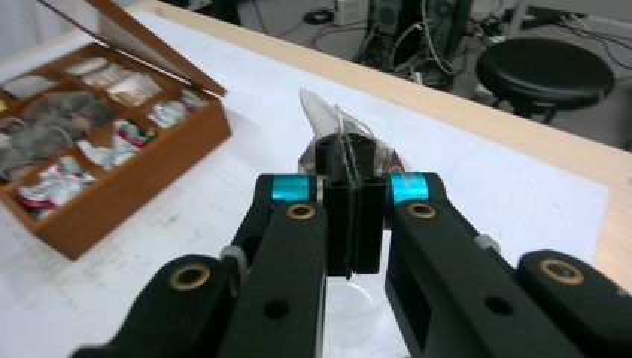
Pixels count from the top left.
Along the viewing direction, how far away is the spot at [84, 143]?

It's 299 mm away.

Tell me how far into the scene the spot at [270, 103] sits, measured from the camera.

I'd say 409 mm.

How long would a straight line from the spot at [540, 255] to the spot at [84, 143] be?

approx 354 mm

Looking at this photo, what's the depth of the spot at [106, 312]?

Around 251 mm.

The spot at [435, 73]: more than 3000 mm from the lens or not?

Nope.

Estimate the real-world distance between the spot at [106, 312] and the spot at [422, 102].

~393 mm

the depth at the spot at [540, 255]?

Maybe 63 mm.

